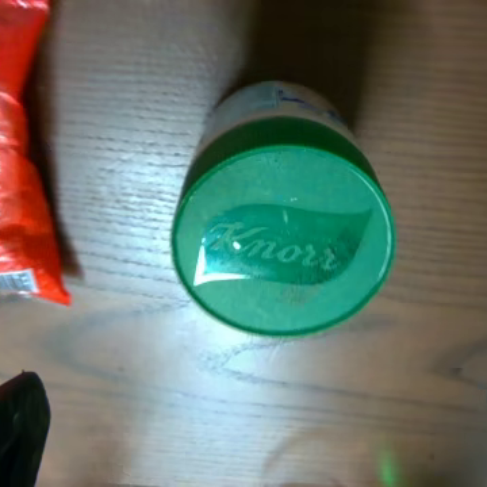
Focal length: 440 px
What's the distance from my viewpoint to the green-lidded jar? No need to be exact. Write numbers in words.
Five inches.
